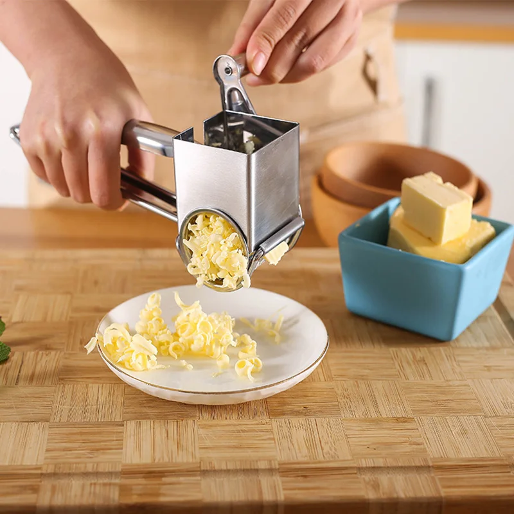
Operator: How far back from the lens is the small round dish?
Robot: 73.7 cm.
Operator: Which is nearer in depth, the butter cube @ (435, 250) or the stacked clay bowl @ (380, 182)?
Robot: Closer: the butter cube
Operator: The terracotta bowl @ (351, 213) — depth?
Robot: Estimated at 90.9 cm.
